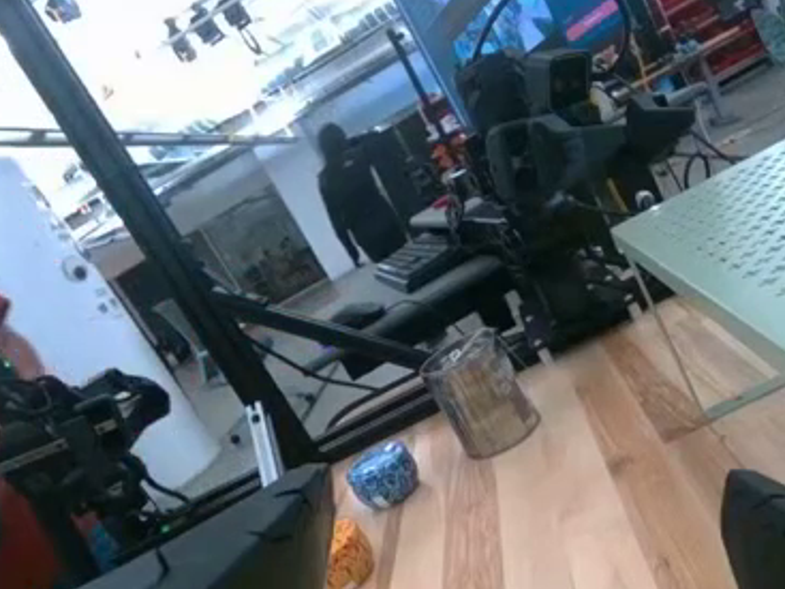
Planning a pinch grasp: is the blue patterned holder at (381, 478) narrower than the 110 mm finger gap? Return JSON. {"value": true}
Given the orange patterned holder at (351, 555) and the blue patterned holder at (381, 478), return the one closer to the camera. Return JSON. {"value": "orange patterned holder"}
